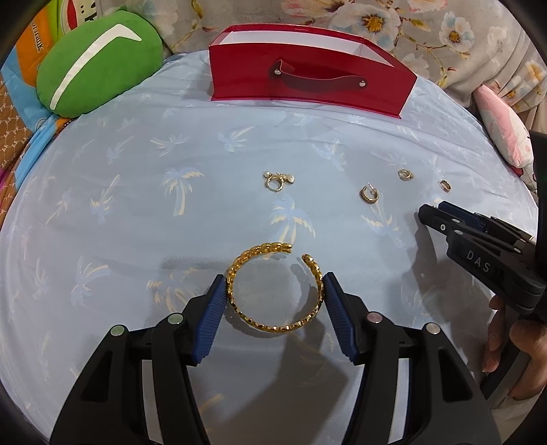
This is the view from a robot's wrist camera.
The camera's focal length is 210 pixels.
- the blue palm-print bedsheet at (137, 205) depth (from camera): 16 cm
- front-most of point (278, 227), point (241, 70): point (278, 227)
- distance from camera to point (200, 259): 14 cm
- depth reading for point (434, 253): 15 cm
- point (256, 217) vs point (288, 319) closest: point (288, 319)
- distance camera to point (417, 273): 14 cm
